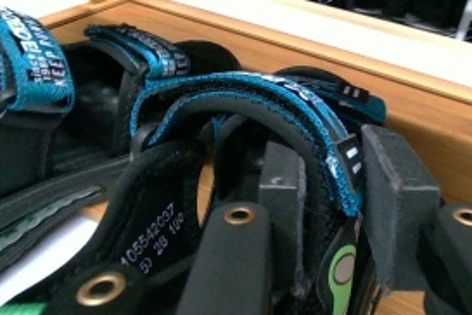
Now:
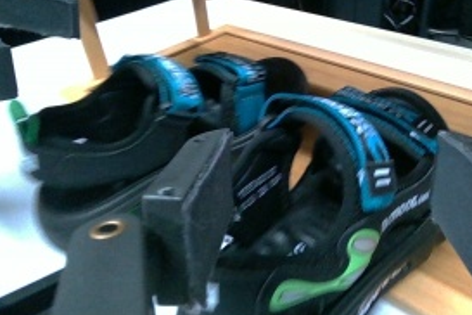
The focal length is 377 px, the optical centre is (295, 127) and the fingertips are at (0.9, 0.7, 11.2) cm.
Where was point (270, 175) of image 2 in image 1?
[167, 219]
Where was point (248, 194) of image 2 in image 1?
[139, 256]
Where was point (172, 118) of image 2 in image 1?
[19, 117]
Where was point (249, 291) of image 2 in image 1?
out of view
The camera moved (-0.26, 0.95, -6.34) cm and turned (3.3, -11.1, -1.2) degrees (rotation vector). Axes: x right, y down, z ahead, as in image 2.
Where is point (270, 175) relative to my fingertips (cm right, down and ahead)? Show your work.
Same point in image 1: (167, 219)
Lens distortion: small
Without the rotation = (167, 219) rotated by (-3.3, 11.1, 1.2) degrees = (241, 236)
Disparity in y = 236 - 175 = 61 px
Pixels from centre = 236 - 127 = 109 px
Depth = (focal length · move down - pixels from centre · move ahead) / disparity = (377 · 0.95 - 109 · (-6.34)) / 61 = (358.15 - (-691.06)) / 61 = 1049.21 / 61 = 17.2 cm
Right of the camera = (x - centre x) · depth / focal length = (270 - 295) · 17.2 / 377 = -1.1 cm
Down from the camera = (y - centre y) · depth / focal length = (175 - 127) · 17.2 / 377 = 2.2 cm
From the fingertips = (right, down, depth) - fingertips = (-1.1, 2.2, 17.2) - (0.9, 0.7, 11.2) = (-2.0, 1.5, 6.0) cm
Between the fingers? no
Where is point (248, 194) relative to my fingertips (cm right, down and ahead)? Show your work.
Same point in image 1: (139, 256)
Lens distortion: small
Without the rotation = (139, 256) rotated by (-3.3, 11.1, 1.2) degrees = (214, 270)
Disparity in y = 270 - 194 = 76 px
Pixels from centre = 270 - 127 = 143 px
Depth = (focal length · move down - pixels from centre · move ahead) / disparity = (377 · 0.95 - 143 · (-6.34)) / 76 = (358.15 - (-906.62)) / 76 = 1264.77 / 76 = 16.6 cm
Right of the camera = (x - centre x) · depth / focal length = (248 - 295) · 16.6 / 377 = -2.1 cm
Down from the camera = (y - centre y) · depth / focal length = (194 - 127) · 16.6 / 377 = 3.0 cm
From the fingertips = (right, down, depth) - fingertips = (-2.1, 3.0, 16.6) - (0.9, 0.7, 11.2) = (-3.0, 2.3, 5.4) cm
Between the fingers? no
